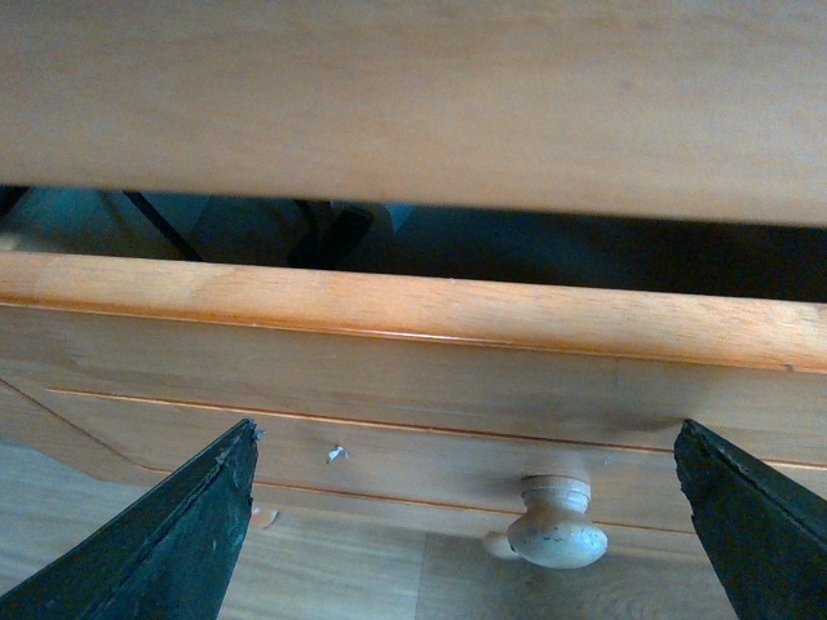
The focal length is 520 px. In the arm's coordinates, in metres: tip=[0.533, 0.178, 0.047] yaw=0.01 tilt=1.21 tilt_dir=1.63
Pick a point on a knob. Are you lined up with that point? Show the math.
Knob: at (556, 521)
Where the gripper would land if lowered vertically: (454, 431)
Gap right in the picture ≈ 0.021 m
Gap up in the picture ≈ -0.008 m
Picture right, in the arm's axes = (cos(yaw), sin(yaw)) = (cos(0.01), sin(0.01)) = (1.000, 0.010)
Picture up, in the arm's axes = (-sin(yaw), cos(yaw)) = (-0.010, 1.000)
Move = gap right * picture right + gap up * picture up = 0.021 * (1.000, 0.010) + (-0.008) * (-0.010, 1.000) = (0.021, -0.008) m
Target = tip + move = (0.533, 0.178) + (0.021, -0.008) = (0.554, 0.170) m
Length of the move = sqrt(0.021^2 + (-0.008)^2) = 0.022 m
Lined up (within 0.02 m)? 0.022 >= 0.02, so no
